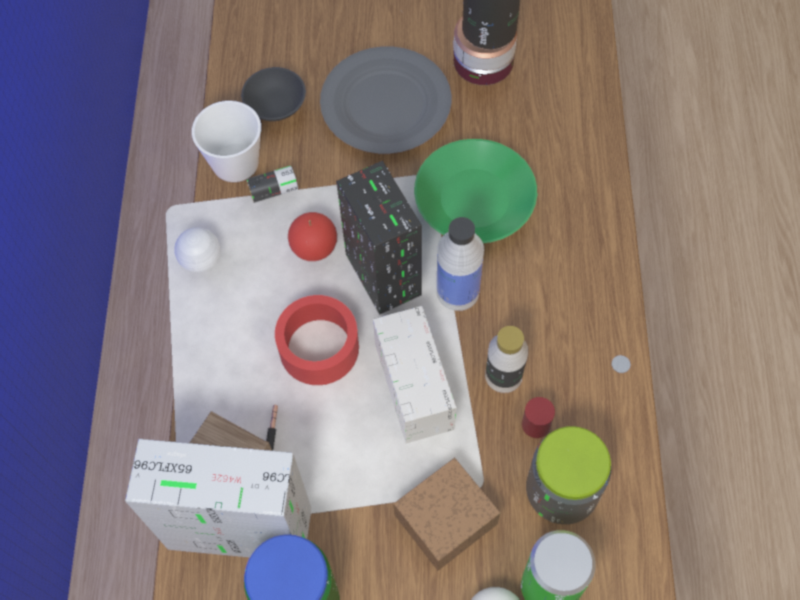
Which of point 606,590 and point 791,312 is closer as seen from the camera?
point 606,590

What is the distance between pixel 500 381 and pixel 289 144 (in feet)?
1.483

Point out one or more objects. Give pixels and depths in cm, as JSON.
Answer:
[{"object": "box", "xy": [446, 513], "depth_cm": 118.9}]

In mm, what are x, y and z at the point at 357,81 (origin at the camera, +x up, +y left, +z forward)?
(304, 59, 1509)

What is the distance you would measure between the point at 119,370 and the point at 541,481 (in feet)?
3.887

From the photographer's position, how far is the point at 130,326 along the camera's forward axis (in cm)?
215.8

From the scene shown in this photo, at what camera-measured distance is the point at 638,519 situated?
1.234 meters

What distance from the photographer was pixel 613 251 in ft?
4.555

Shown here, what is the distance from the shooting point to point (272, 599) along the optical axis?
1.054 metres

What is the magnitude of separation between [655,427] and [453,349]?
25.8 centimetres

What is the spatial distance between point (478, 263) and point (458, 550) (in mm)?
327

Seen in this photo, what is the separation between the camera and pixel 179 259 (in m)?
1.350

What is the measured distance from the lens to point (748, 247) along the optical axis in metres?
2.212

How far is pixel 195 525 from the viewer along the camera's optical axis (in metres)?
1.110

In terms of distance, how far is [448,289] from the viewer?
4.295ft

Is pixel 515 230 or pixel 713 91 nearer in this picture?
pixel 515 230

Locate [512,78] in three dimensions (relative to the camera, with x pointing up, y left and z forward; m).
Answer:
(0.309, -0.157, 1.513)

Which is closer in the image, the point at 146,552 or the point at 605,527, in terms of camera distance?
the point at 605,527
